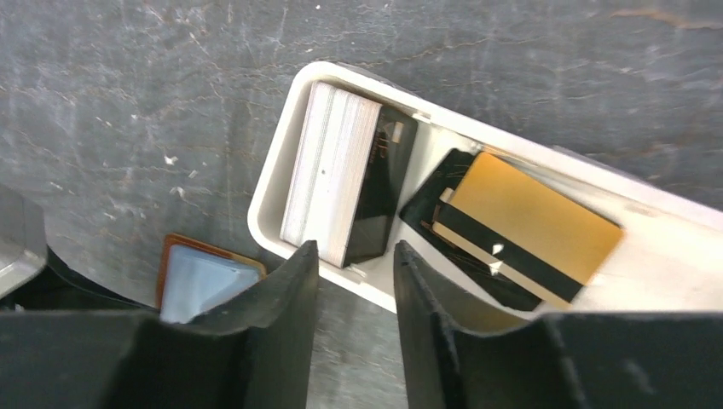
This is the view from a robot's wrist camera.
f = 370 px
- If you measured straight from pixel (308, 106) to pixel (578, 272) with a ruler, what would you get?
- approx. 16.8 centimeters
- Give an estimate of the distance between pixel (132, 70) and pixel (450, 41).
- approx. 23.5 centimeters
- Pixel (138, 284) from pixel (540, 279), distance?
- approx. 29.5 centimeters
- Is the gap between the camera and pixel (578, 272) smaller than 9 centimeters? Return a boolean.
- false
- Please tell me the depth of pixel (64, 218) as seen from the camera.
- approx. 31.2 centimeters
